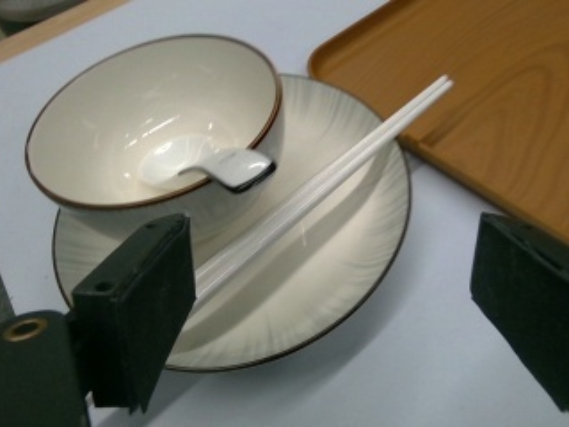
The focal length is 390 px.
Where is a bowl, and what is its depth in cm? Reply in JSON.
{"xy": [184, 93], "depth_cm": 21.7}
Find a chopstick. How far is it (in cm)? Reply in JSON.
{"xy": [233, 257], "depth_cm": 16.1}
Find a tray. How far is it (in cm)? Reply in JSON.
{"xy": [546, 130], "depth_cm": 22.6}
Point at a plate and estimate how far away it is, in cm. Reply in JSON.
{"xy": [310, 280], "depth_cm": 18.7}
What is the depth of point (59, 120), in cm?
18.3
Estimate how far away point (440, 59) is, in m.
0.274
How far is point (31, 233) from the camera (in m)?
0.233
